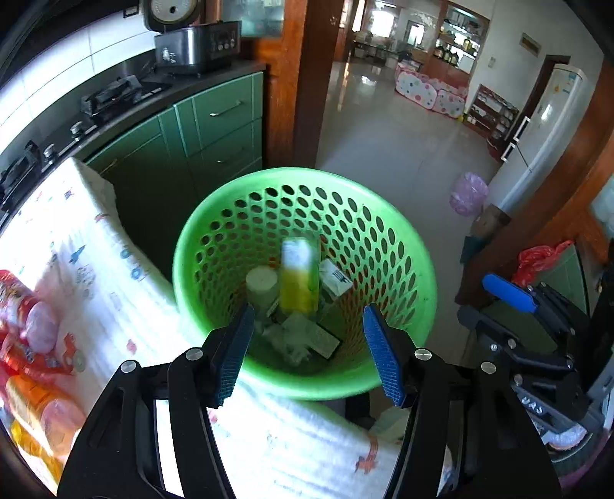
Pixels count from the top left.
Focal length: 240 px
Can you see whether the point at (387, 293) or the point at (260, 113) is farther from the camera? Tell me briefly. The farther one is the point at (260, 113).
Can you see whether the point at (428, 124) or the point at (124, 159) is farther from the camera? Tell me briefly. The farther one is the point at (428, 124).
Can you see whether the point at (319, 61) or the point at (465, 236) is farther from the camera? Tell me briefly. The farther one is the point at (465, 236).
Please report the distance between the lens and the point at (296, 270). Use millimeters. No need to be exact. Tell me briefly. Depth: 344 millimetres.
I'm wondering how far the point at (319, 61) is from the point at (387, 293). Use millimeters. No need to be exact. Tell me briefly. That's roughly 947 millimetres.
